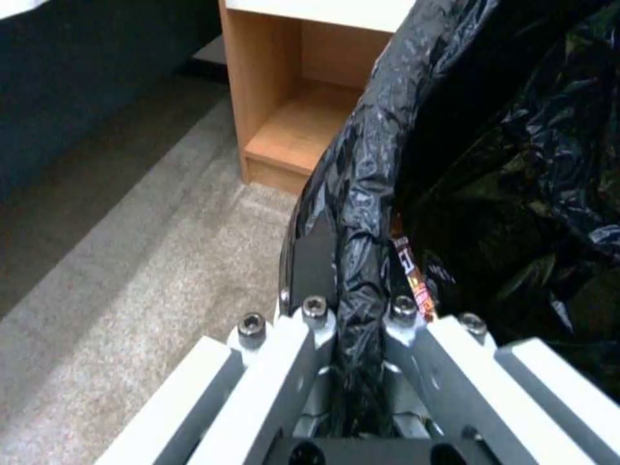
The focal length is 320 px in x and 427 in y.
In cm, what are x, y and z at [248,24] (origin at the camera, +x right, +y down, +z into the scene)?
(-11.0, -28.7, 57.6)

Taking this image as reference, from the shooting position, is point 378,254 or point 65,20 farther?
point 65,20

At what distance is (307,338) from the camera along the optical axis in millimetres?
85

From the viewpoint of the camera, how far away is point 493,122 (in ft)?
0.61

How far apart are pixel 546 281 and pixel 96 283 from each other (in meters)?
0.63

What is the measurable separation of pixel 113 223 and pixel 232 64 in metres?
0.34

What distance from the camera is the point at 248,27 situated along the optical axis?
57.5cm

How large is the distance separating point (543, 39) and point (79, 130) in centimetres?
56.2

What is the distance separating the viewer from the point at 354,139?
4.38 inches

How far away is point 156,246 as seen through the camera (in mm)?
595

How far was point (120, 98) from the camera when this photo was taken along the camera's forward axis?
1.682 feet

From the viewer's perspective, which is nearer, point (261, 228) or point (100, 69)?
point (100, 69)

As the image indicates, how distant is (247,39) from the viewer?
1.910 ft

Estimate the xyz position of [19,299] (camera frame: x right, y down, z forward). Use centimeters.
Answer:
(-48.8, 8.6, 52.5)

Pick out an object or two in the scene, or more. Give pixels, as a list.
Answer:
- brown printed wrapper [413,278]

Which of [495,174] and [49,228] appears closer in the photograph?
[495,174]

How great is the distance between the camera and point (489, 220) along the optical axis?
0.21m

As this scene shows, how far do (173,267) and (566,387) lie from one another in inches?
22.88
